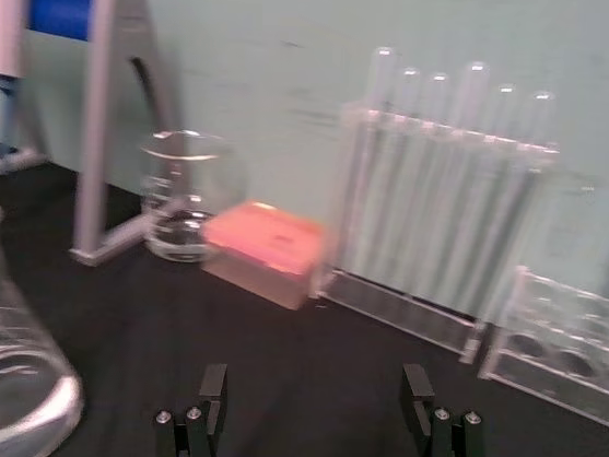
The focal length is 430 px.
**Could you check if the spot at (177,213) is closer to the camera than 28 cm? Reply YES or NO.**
NO.

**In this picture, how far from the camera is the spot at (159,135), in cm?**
45.8 cm.

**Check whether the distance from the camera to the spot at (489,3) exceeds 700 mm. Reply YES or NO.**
NO.

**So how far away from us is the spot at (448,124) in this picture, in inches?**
14.5 in.

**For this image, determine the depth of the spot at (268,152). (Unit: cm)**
47.0 cm.

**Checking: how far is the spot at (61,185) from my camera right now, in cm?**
58.2 cm.

